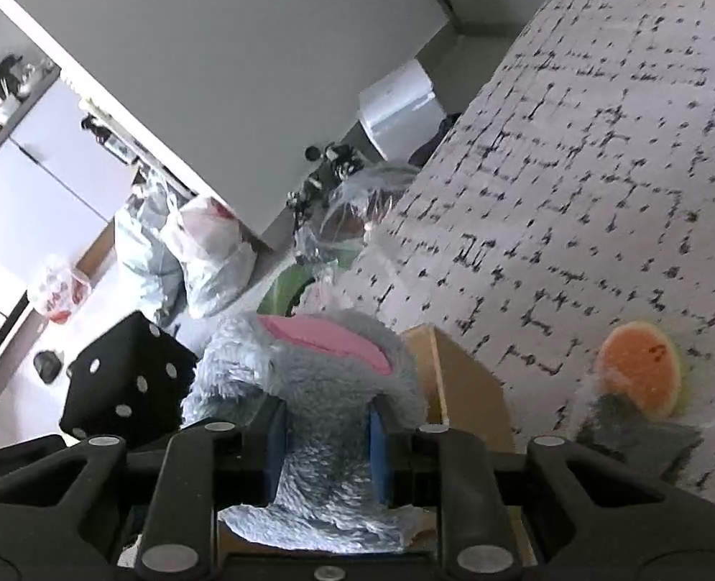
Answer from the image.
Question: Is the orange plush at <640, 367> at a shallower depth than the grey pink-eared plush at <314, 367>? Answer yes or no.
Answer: No

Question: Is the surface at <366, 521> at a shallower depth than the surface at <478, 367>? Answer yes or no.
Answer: Yes

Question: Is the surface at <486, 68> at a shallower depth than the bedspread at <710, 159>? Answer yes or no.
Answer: No

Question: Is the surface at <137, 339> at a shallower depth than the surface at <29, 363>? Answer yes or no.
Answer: Yes

